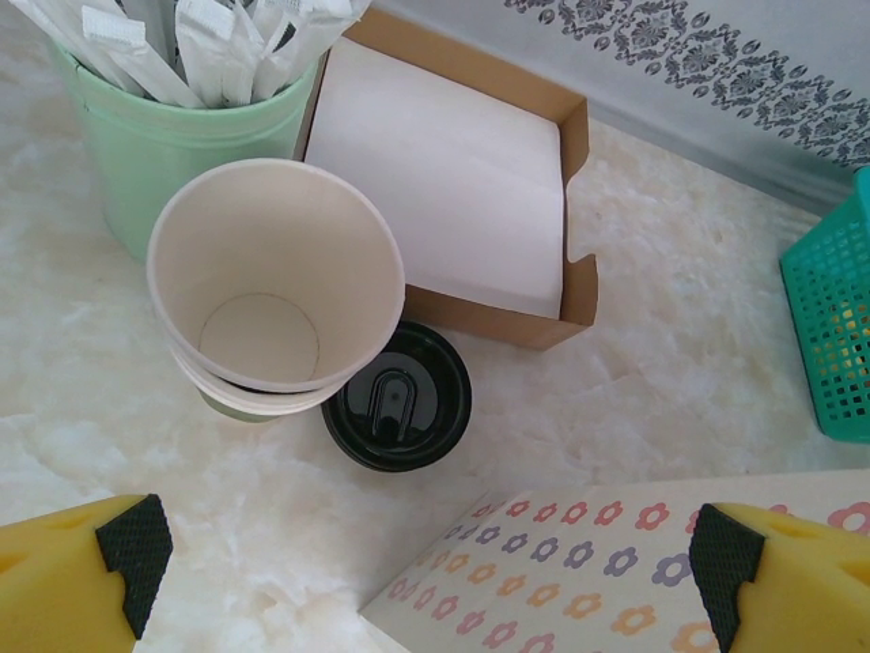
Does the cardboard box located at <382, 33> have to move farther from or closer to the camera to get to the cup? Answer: Closer
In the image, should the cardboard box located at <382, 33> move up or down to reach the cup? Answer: Down
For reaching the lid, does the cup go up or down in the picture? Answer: Down
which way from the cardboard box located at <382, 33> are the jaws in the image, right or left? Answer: Right
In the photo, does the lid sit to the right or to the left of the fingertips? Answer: Left
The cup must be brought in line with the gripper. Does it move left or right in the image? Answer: Right
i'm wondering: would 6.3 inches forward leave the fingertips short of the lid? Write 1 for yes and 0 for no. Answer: 1
